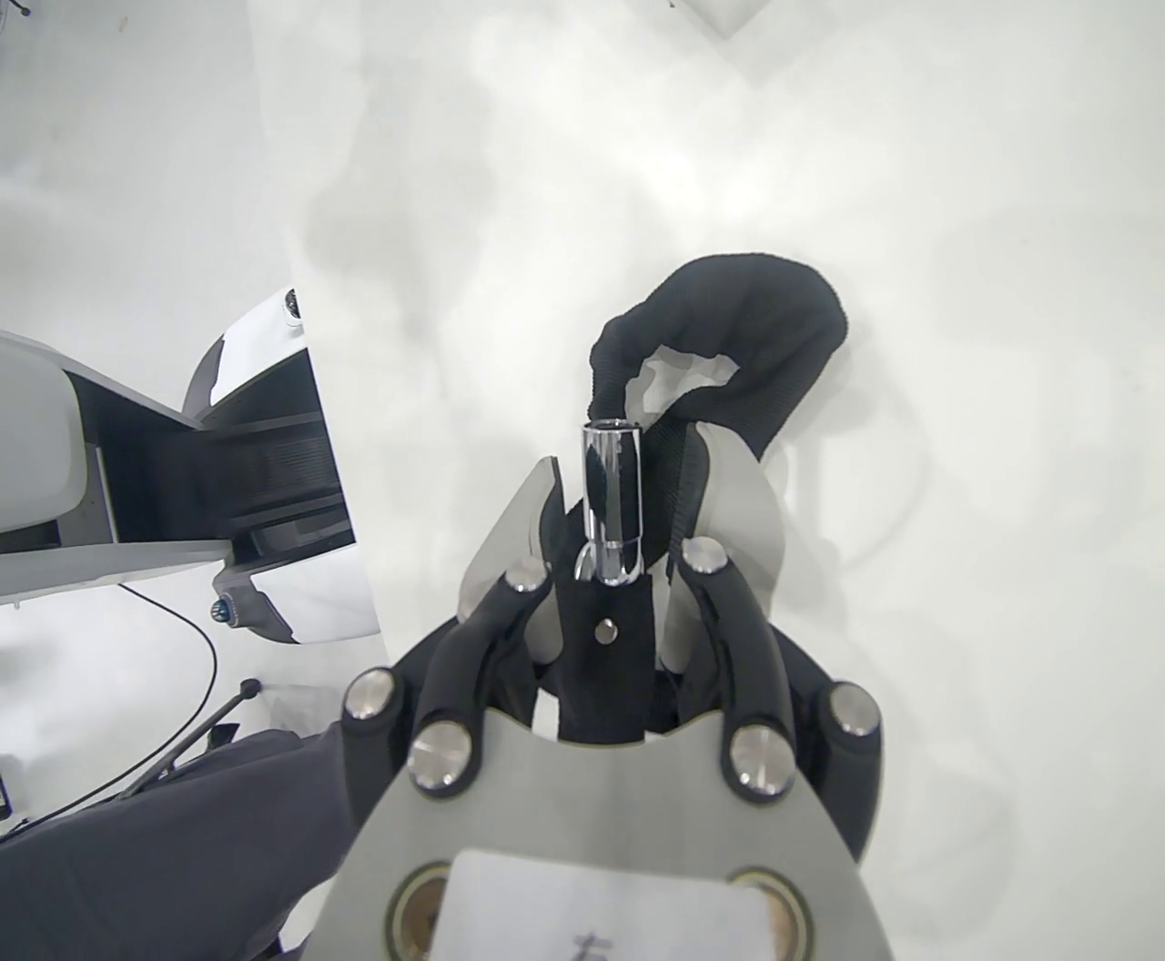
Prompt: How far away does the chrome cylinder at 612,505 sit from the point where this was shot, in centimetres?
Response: 10.7 centimetres

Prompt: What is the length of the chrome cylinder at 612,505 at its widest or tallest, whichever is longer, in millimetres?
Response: 42 millimetres

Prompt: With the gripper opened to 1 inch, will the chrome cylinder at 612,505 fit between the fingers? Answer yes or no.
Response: yes

